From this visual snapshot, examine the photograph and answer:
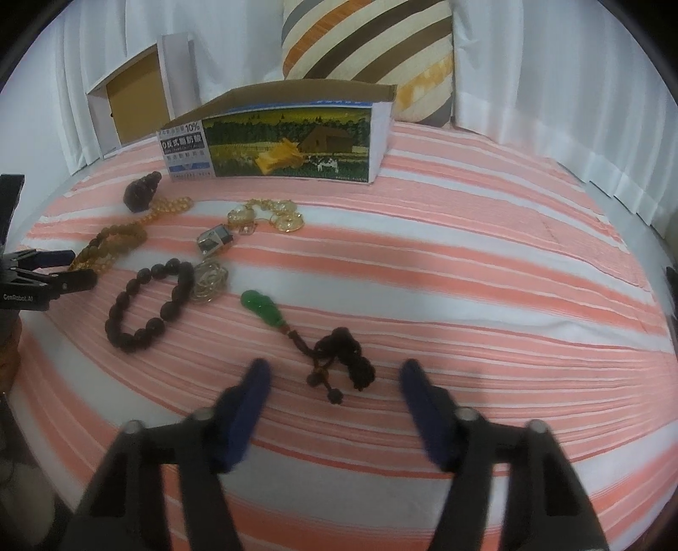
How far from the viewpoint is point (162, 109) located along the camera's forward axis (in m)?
0.516

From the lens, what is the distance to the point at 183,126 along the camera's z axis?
215 millimetres

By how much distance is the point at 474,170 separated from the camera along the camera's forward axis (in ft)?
0.960

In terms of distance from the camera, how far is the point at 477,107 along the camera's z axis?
399mm

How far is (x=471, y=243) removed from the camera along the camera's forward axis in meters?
0.185

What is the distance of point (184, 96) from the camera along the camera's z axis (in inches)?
18.05

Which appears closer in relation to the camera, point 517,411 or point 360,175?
point 517,411

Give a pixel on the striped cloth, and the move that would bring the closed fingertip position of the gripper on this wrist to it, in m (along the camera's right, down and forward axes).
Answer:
(487,271), offset (0.110, -0.051, 0.036)

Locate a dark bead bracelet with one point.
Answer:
(145, 302)

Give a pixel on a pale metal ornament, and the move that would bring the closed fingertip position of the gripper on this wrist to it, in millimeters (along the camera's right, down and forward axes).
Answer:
[207, 280], offset (-85, -44, 28)

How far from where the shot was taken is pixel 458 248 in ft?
0.594

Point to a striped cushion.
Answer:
[368, 46]

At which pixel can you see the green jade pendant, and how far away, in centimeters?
[262, 307], 14.3 centimeters

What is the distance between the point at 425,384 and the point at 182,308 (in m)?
0.145

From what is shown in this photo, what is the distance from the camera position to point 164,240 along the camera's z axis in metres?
0.195

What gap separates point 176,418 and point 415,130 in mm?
530

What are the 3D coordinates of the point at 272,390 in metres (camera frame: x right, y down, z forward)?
(-0.029, 0.046, 0.115)

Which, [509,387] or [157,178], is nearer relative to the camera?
[509,387]

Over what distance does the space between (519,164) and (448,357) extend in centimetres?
45.0

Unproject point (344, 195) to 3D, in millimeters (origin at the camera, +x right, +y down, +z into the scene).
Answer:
(9, -89, 228)

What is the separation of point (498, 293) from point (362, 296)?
0.310ft

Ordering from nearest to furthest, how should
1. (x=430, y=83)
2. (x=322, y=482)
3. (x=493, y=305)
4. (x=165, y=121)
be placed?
1. (x=322, y=482)
2. (x=493, y=305)
3. (x=430, y=83)
4. (x=165, y=121)
